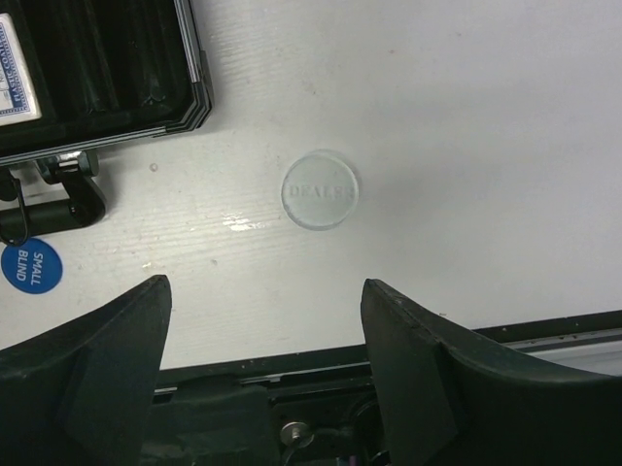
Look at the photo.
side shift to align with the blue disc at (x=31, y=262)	Left by 194 mm
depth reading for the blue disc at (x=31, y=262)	344 mm
